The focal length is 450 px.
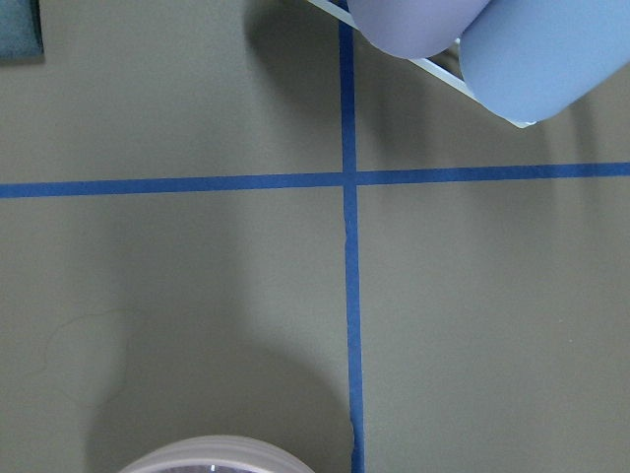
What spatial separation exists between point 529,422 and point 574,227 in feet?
0.50

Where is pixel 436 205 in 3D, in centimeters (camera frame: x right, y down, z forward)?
(8.9, -2.2, 33.6)

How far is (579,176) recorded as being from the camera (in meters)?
0.34

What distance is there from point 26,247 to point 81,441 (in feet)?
0.49

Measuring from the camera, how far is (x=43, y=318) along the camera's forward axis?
33.5cm

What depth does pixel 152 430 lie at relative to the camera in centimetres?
34.0

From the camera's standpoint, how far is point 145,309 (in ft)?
1.10

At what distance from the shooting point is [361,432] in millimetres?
343

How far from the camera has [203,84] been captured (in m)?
0.33

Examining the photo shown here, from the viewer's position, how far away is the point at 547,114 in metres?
0.26

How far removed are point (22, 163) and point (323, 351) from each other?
259 mm

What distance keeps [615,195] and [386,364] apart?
8.36 inches

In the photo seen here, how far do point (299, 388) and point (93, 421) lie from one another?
15.6 centimetres

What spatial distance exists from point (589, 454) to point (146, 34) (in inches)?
17.96

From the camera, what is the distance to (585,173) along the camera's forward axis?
33.7 cm

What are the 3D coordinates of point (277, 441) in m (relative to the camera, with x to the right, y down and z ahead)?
(-0.029, 0.156, 0.343)

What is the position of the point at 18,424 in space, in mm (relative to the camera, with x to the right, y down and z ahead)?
(-223, 141, 338)

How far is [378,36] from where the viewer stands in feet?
0.85
